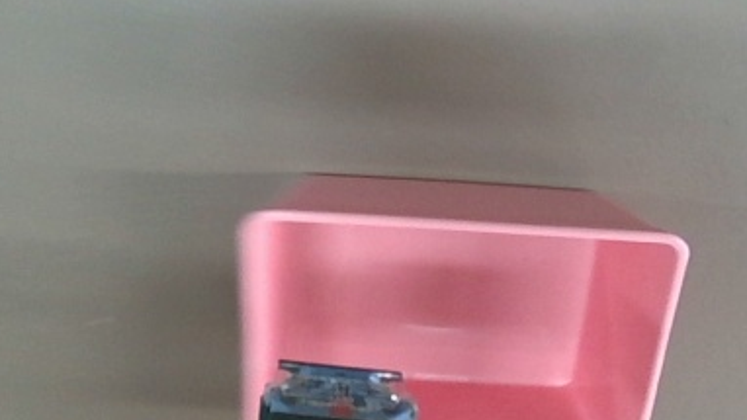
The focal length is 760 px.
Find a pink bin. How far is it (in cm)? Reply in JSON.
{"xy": [521, 303], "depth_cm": 32.8}
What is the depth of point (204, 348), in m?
0.34
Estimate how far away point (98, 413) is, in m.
0.35
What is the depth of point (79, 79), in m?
0.29
